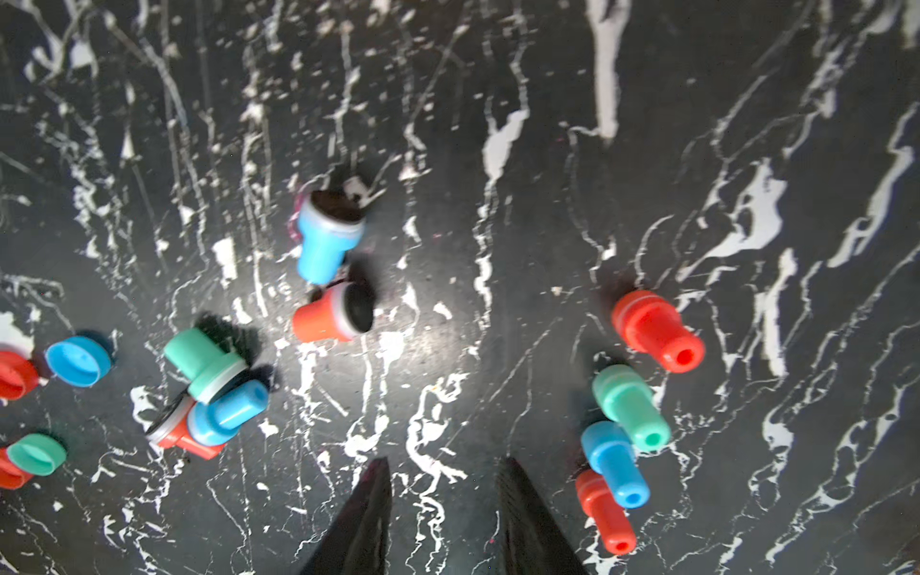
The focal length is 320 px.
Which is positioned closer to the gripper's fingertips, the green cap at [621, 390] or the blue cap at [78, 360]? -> The green cap
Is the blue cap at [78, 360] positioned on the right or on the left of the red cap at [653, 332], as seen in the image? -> Left
